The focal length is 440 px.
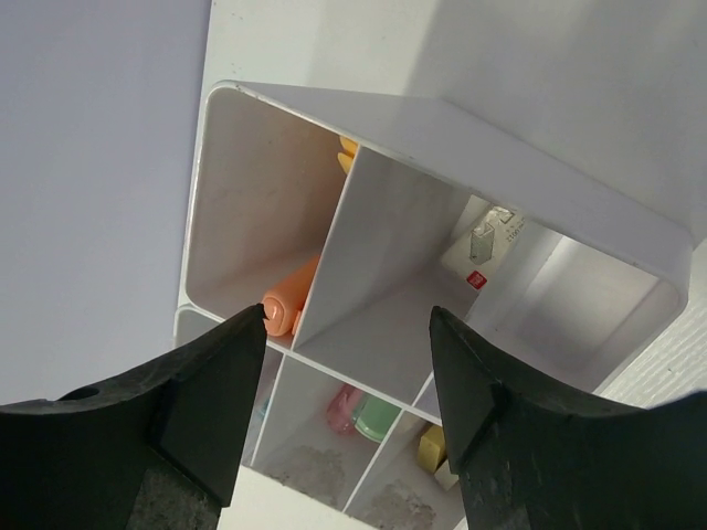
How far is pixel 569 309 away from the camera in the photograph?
21.4 cm

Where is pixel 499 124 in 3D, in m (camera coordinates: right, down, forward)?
(0.068, -0.069, 0.216)

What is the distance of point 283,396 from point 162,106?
10.42 inches

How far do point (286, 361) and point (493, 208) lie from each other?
12.9 cm

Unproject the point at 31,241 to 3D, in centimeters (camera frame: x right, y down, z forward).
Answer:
(-25.5, -1.6, 33.0)

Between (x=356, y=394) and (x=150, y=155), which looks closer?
(x=356, y=394)

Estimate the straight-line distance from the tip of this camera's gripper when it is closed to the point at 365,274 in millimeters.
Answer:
42

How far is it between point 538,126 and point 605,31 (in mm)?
45

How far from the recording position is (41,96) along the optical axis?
0.923 ft

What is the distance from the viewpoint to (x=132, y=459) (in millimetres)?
65

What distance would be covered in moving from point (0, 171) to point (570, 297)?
36.3cm

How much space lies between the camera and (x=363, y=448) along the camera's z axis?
10.22 inches

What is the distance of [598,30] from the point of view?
18.0 cm

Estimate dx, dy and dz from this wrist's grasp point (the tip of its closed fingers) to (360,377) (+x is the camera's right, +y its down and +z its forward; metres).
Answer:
(0.005, 0.029, 0.031)

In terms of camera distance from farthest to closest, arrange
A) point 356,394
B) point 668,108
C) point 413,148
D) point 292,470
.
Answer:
point 356,394, point 292,470, point 668,108, point 413,148

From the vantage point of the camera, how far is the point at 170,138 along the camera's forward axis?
0.367 metres

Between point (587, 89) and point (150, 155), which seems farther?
point (150, 155)

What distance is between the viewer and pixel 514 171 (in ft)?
0.517

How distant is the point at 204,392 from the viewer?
93 millimetres

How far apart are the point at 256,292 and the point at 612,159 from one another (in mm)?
168

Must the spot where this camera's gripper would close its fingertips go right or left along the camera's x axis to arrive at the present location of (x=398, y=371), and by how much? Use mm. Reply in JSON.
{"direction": "right", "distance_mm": 21}

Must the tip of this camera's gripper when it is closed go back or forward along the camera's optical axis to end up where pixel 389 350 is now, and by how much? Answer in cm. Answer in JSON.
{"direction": "forward", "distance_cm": 4.7}

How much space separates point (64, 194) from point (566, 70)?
34.9 centimetres

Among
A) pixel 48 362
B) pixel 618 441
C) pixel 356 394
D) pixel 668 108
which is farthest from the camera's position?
pixel 48 362

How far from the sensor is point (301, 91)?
14.8 centimetres

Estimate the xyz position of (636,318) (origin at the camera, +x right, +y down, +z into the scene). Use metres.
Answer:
(0.115, 0.024, 0.181)

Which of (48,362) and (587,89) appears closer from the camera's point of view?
(587,89)
